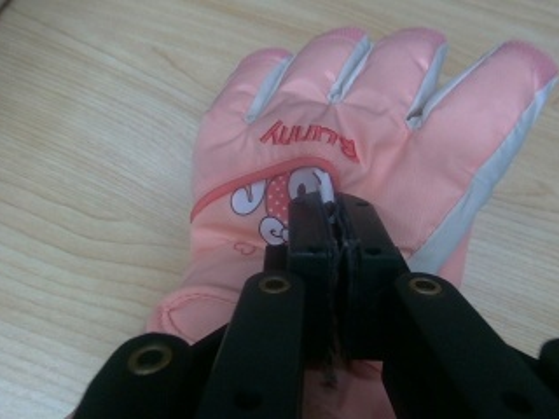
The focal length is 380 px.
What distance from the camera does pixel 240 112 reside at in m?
0.158

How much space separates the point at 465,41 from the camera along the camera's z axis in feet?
0.734

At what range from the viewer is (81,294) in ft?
0.549

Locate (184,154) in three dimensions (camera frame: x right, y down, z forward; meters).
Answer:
(-0.048, -0.028, 0.192)

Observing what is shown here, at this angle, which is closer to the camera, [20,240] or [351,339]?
[351,339]

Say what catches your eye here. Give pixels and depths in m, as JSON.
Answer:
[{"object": "pink glove", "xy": [372, 112], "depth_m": 0.143}]

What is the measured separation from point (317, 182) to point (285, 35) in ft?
0.422

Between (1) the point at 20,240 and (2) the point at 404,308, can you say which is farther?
(1) the point at 20,240

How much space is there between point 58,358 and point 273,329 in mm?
140

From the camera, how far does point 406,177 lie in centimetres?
13.0

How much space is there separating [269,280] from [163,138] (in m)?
0.141

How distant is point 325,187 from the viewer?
12.6cm

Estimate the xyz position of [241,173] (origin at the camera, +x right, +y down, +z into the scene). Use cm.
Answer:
(-1.4, -1.3, 14.2)

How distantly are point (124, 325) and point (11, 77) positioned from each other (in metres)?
0.146

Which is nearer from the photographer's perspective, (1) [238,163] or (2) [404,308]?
(2) [404,308]

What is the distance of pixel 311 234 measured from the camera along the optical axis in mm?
88

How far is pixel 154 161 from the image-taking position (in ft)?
0.622

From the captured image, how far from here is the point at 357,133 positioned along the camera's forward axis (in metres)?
0.139
